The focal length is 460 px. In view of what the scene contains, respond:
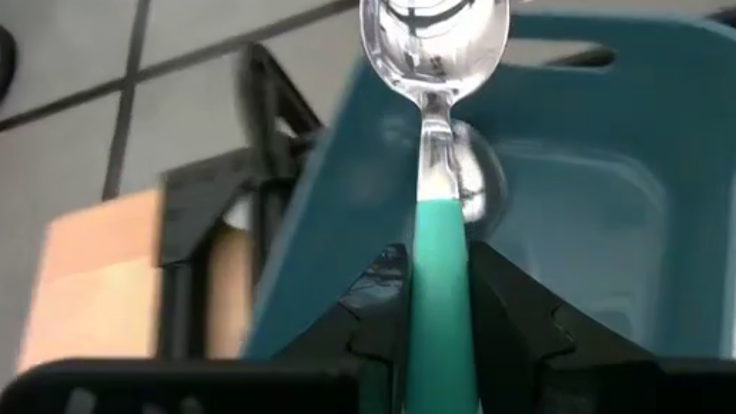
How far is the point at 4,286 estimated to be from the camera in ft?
5.198

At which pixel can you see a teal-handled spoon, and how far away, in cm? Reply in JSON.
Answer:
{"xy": [435, 16], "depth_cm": 12.0}

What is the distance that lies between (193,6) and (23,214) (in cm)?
99.1

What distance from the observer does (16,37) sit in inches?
85.67

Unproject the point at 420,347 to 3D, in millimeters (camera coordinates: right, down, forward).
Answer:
(9, 25, 83)

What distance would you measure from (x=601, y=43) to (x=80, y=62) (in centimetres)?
224.9

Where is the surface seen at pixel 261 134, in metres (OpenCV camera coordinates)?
(-0.056, -0.038, 0.246)

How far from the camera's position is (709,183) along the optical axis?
0.541ft

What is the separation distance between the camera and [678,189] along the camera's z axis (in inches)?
7.42

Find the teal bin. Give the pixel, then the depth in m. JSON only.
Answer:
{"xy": [596, 174], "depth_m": 0.211}

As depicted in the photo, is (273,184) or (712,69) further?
(273,184)

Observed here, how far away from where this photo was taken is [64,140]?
5.803 ft

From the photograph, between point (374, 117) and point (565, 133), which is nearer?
point (374, 117)

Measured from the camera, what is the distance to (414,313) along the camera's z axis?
3.43 inches

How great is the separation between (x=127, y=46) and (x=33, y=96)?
472mm

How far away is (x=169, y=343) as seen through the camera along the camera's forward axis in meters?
0.236

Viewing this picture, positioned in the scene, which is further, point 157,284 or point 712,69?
point 157,284

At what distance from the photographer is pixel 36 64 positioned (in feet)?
6.664

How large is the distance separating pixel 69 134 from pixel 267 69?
6.101ft
